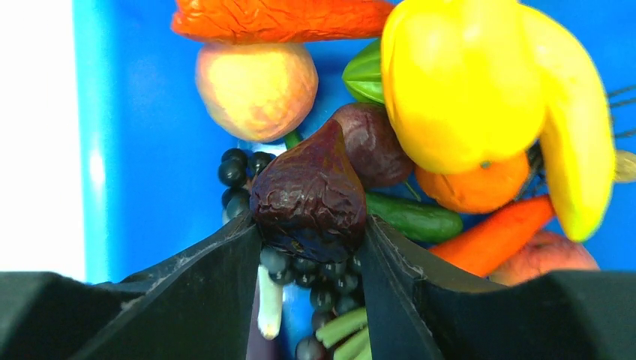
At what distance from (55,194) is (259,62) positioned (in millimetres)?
201

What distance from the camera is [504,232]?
206mm

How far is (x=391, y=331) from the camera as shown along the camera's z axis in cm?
8.5

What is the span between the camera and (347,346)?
18.5 centimetres

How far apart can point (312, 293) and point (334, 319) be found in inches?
0.87

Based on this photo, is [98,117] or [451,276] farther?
[98,117]

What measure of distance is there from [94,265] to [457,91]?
0.17 meters

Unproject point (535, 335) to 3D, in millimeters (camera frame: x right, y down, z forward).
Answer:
(25, 18, 36)

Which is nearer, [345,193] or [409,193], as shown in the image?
[345,193]

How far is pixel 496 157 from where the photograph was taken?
0.506 feet

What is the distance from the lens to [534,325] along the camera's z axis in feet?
0.12

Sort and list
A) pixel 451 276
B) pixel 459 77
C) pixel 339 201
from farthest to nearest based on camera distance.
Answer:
pixel 459 77 > pixel 339 201 > pixel 451 276

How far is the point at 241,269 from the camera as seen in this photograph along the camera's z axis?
10.5cm

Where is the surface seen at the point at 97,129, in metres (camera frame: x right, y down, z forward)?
(-0.085, -0.019, 0.125)

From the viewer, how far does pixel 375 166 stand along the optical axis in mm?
207

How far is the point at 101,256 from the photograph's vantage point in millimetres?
126

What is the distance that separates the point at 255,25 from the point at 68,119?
189 millimetres

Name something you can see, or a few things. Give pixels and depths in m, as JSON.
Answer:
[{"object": "blue bin", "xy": [121, 150], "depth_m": 0.129}, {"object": "yellow pepper", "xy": [458, 75], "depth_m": 0.135}]
